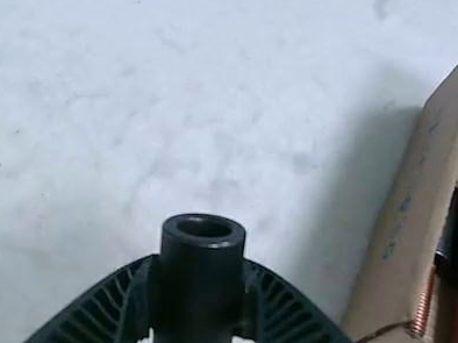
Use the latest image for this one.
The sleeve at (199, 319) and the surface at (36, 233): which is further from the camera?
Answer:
the surface at (36, 233)
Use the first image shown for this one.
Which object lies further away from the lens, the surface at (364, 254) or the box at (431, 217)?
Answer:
the surface at (364, 254)
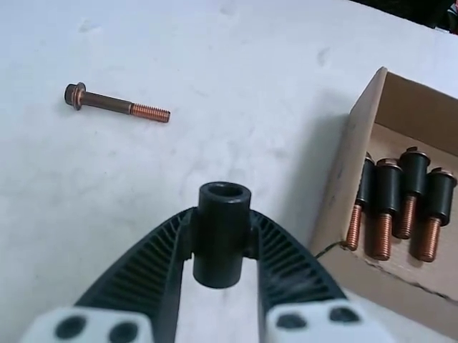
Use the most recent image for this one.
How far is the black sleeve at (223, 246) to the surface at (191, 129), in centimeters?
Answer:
approx. 14.2 cm
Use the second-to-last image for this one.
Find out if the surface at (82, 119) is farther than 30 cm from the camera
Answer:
nope
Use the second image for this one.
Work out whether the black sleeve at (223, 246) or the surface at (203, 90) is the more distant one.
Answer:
the surface at (203, 90)
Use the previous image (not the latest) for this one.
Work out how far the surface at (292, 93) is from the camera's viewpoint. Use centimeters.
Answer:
approx. 25.7 cm
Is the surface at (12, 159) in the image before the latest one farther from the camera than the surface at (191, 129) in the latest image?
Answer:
nope
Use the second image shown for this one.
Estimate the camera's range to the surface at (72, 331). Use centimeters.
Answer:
approx. 7.1 cm
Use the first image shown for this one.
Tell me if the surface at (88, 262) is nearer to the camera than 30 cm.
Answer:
yep
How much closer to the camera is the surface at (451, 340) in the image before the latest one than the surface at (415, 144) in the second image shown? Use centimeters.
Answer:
6.8 cm
